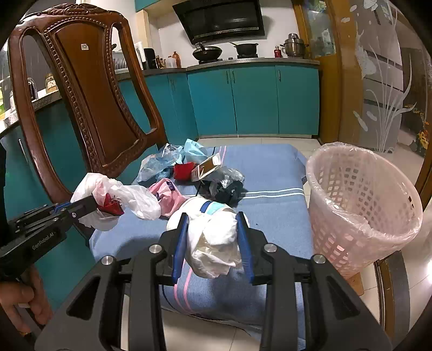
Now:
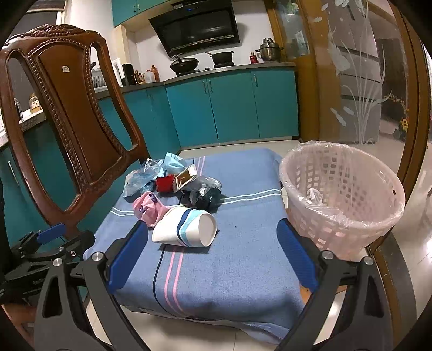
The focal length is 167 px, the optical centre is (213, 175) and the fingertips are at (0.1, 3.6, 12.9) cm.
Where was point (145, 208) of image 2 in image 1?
[161, 196]
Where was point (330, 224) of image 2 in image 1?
[353, 232]
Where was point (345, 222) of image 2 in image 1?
[369, 232]
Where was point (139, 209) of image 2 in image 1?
[155, 197]
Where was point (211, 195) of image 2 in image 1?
[233, 188]
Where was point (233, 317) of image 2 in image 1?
[242, 320]
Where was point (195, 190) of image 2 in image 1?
[216, 181]
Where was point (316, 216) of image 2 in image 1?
[341, 223]
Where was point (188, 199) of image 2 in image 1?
[208, 190]
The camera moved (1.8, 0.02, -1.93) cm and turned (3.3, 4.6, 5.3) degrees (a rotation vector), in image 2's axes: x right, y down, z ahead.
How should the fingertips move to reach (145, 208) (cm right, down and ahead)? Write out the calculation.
In image 1: (161, 196)
Lens distortion: small
Without the rotation = (161, 196) rotated by (-3.3, -4.6, -5.3) degrees = (148, 212)
Shift in y = 212 - 208 = 4 px, too small to triangulate
Estimated depth: about 28.3 cm
Right of the camera: about -12.5 cm
Down from the camera: about 6.1 cm
Offset = (right, down, depth) - fingertips = (-12.5, 6.1, 28.3) - (0.1, 3.6, 12.9) = (-12.6, 2.5, 15.4) cm
Between the fingers? no
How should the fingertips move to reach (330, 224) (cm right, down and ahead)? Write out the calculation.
In image 1: (353, 232)
Lens distortion: too large to triangulate
Estimated depth: about 17.8 cm
Right of the camera: about 15.8 cm
Down from the camera: about 6.7 cm
Offset = (right, down, depth) - fingertips = (15.8, 6.7, 17.8) - (0.1, 3.6, 12.9) = (15.7, 3.1, 4.9) cm
Between the fingers? no
